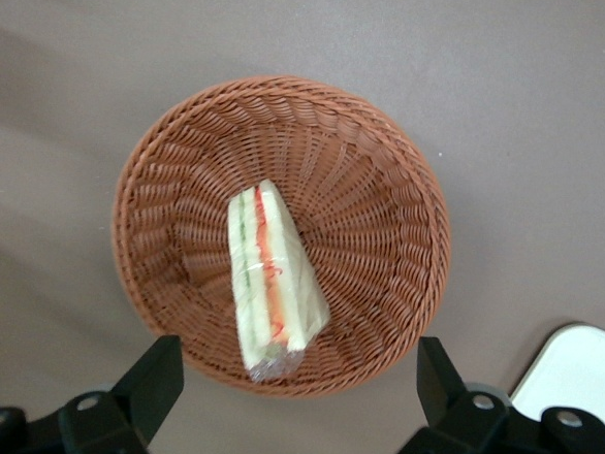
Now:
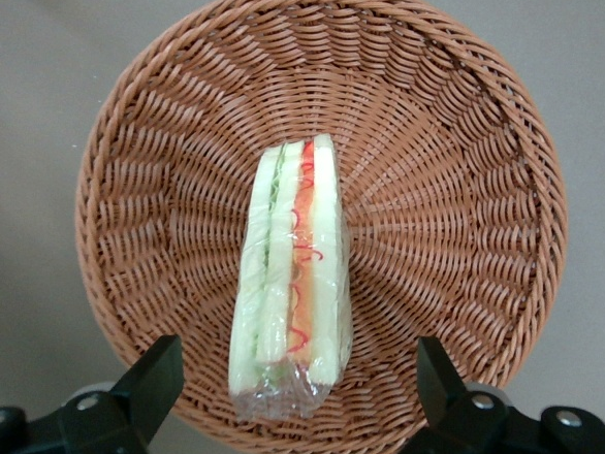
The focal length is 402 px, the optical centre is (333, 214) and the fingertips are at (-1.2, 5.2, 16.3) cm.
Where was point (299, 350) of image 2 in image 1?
[279, 334]
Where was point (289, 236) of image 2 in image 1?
[258, 265]
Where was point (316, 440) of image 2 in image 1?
[324, 378]
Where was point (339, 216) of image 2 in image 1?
[288, 238]
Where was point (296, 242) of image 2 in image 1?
[263, 267]
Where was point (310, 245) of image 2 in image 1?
[272, 265]
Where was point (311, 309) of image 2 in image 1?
[280, 308]
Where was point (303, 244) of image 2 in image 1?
[267, 266]
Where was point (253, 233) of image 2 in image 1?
[236, 265]
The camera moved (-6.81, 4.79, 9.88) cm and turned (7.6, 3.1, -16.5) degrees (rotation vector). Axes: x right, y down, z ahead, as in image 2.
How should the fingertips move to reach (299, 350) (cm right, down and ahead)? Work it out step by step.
Match in image 1: (279, 334)
Lens distortion: small
With the camera's turn undone = (279, 334) rotated by (-7.6, -3.1, 16.5) degrees = (212, 371)
Shift in x = 212 - 299 = -87 px
Pixels from centre = 212 - 333 = -121 px
Depth = (focal length * move right - pixels from centre * move ahead) / shift = (402 * (-6.81) - (-121) * 9.88) / (-87) = (-2737.62 - (-1195.48)) / (-87) = -1542.14 / (-87) = 17.7 cm
Right of the camera = (x - centre x) * depth / focal length = (299 - 333) * 17.7 / 402 = -1.5 cm
Down from the camera = (y - centre y) * depth / focal length = (350 - 214) * 17.7 / 402 = 6.0 cm
From the fingertips = (right, down, depth) - fingertips = (-1.5, 6.0, 17.7) - (-1.2, 5.2, 16.3) = (-0.3, 0.8, 1.4) cm
Between the fingers? maybe
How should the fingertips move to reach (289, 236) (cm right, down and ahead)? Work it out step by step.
Match in image 1: (258, 265)
Lens distortion: small
With the camera's turn undone = (258, 265) rotated by (-7.6, -3.1, 16.5) degrees = (214, 293)
Shift in x = 214 - 289 = -75 px
Pixels from centre = 214 - 333 = -119 px
Depth = (focal length * move right - pixels from centre * move ahead) / shift = (402 * (-6.81) - (-119) * 9.88) / (-75) = (-2737.62 - (-1175.72)) / (-75) = -1561.9 / (-75) = 20.8 cm
Right of the camera = (x - centre x) * depth / focal length = (289 - 333) * 20.8 / 402 = -2.3 cm
Down from the camera = (y - centre y) * depth / focal length = (236 - 214) * 20.8 / 402 = 1.1 cm
From the fingertips = (right, down, depth) - fingertips = (-2.3, 1.1, 20.8) - (-1.2, 5.2, 16.3) = (-1.1, -4.1, 4.5) cm
Between the fingers? no
